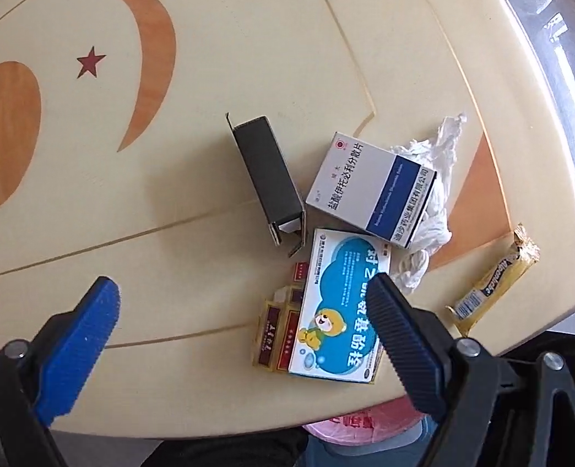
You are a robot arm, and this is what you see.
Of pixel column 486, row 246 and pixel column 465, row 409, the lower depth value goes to pixel column 465, row 409.
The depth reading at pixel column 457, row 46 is 257 mm.
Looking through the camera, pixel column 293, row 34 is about 262 mm away.
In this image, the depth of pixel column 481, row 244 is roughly 270 mm.
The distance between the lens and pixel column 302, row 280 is 267 mm.
